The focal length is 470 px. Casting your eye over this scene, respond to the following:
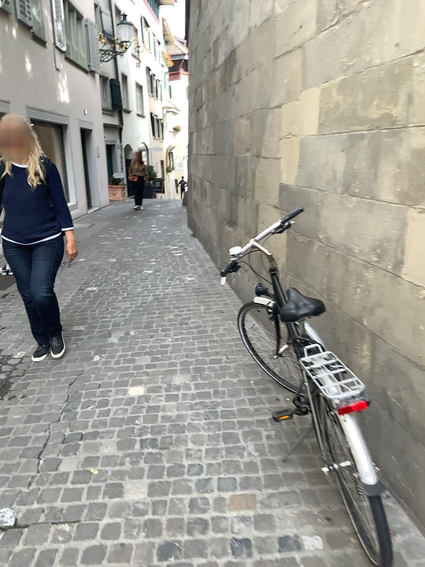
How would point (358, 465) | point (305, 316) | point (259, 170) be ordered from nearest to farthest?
1. point (358, 465)
2. point (305, 316)
3. point (259, 170)

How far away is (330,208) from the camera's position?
102 inches

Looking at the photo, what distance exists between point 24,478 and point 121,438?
1.63 feet

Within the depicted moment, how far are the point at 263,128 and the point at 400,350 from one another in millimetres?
2312

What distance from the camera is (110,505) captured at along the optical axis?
2.06 metres

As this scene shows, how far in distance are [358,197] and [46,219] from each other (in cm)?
212

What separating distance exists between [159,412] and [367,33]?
7.26ft

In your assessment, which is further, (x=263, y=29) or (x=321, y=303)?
(x=263, y=29)

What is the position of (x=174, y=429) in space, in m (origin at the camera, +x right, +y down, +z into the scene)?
(-0.20, 0.82, 2.57)

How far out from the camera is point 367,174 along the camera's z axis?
85.2 inches

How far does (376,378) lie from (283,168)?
165 cm

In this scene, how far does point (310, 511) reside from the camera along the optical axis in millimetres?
1959

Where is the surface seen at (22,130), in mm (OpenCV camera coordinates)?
(-1235, -955, 3094)

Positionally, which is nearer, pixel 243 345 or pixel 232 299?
pixel 243 345

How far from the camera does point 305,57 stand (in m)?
2.86

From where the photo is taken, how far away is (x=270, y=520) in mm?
1932

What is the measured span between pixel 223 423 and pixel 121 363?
1.07 metres

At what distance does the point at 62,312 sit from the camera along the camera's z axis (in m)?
4.57

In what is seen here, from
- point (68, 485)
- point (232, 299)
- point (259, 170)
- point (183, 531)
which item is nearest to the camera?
point (183, 531)

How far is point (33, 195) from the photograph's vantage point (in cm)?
323

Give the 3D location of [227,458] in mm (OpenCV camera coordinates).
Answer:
(80, 883, 2314)

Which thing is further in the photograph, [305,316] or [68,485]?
[68,485]

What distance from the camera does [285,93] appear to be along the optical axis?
3186 mm
